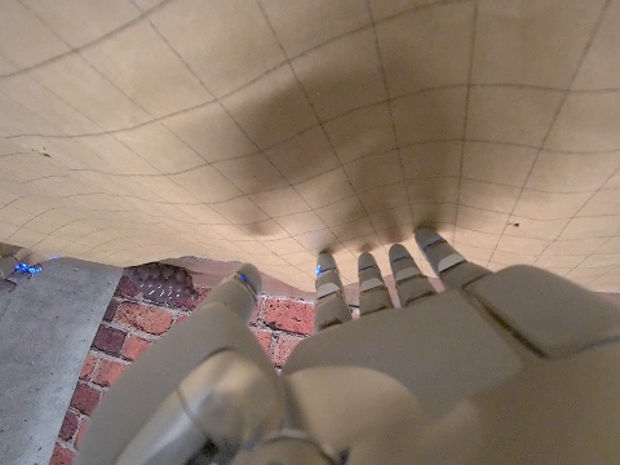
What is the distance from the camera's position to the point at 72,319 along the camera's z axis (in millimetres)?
869

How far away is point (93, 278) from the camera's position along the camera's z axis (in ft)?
2.996

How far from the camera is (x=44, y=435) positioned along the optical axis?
817 mm

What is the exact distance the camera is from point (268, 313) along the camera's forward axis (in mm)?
657

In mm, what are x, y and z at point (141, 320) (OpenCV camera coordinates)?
(-449, 220, 801)

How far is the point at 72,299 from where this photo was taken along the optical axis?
86.7 centimetres

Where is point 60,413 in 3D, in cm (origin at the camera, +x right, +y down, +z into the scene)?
(-66.5, 44.8, 80.8)

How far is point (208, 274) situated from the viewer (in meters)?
0.546

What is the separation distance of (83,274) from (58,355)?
0.689 feet

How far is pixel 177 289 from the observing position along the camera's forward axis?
1.726 feet

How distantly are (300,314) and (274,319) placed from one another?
2.49 inches

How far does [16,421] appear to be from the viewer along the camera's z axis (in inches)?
30.21

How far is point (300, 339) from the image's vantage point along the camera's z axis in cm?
60.6

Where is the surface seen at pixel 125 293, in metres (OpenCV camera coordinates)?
(-0.523, 0.163, 0.859)
